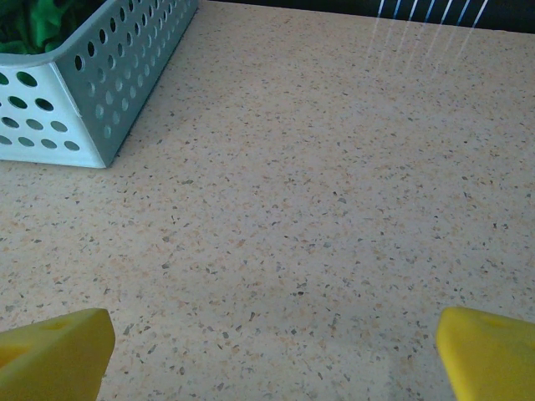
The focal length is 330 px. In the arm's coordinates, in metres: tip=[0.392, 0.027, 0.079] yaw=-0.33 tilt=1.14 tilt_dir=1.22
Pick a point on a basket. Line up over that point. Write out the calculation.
Basket: at (73, 99)
Going straight down, the gripper lands at: (266, 377)
Error right in the image ≈ -0.105 m
Error up in the image ≈ 0.118 m
Image right, in the arm's axes = (cos(yaw), sin(yaw)) = (cos(-0.33), sin(-0.33)) = (0.946, -0.324)
Image up, in the arm's axes = (-sin(yaw), cos(yaw)) = (0.324, 0.946)
Move = error right · image right + error up · image up = -0.105 · (0.946, -0.324) + 0.118 · (0.324, 0.946) = (-0.061, 0.146) m
Target = tip + move = (0.392, 0.027) + (-0.061, 0.146) = (0.331, 0.173) m
Length of the move = √((-0.061)² + 0.146²) = 0.158 m
Lined up before the move (within 0.02 m)? 0.158 ≥ 0.02, so no
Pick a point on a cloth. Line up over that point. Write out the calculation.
Cloth: at (36, 27)
Going straight down, the gripper lands at: (266, 377)
Error right in the image ≈ -0.162 m
Error up in the image ≈ 0.204 m
Image right, in the arm's axes = (cos(yaw), sin(yaw)) = (cos(-0.33), sin(-0.33)) = (0.946, -0.324)
Image up, in the arm's axes = (-sin(yaw), cos(yaw)) = (0.324, 0.946)
Move = error right · image right + error up · image up = -0.162 · (0.946, -0.324) + 0.204 · (0.324, 0.946) = (-0.087, 0.245) m
Target = tip + move = (0.392, 0.027) + (-0.087, 0.245) = (0.305, 0.272) m
Length of the move = √((-0.087)² + 0.245²) = 0.260 m
Lined up before the move (within 0.02 m)? 0.260 ≥ 0.02, so no
